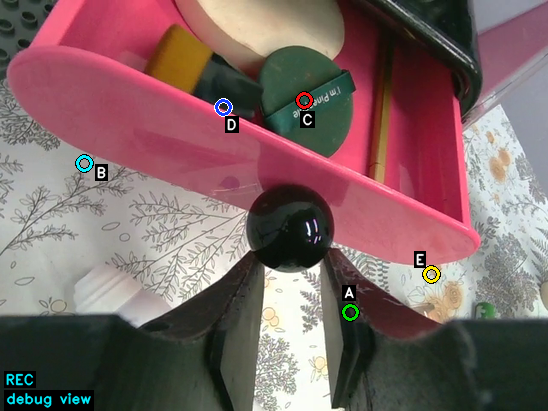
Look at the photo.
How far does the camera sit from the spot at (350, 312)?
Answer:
79 millimetres.
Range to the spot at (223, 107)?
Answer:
137 millimetres.
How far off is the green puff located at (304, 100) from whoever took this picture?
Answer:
153 millimetres.
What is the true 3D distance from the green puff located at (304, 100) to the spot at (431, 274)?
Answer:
307 millimetres.
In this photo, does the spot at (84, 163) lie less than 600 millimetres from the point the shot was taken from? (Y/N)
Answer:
Y.
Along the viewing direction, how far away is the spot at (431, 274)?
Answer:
387 millimetres.
